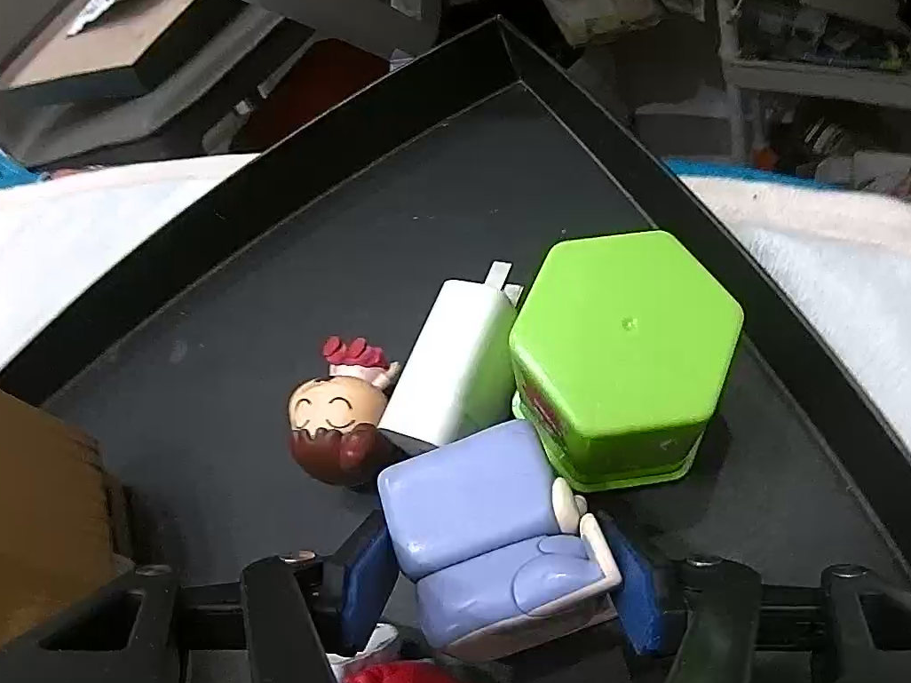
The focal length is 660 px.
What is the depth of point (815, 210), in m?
0.181
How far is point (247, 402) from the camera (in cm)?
23.1
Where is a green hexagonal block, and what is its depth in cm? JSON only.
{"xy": [624, 337], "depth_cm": 13.8}
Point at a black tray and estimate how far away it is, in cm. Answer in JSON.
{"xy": [476, 157], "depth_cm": 25.0}
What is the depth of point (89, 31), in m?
0.593
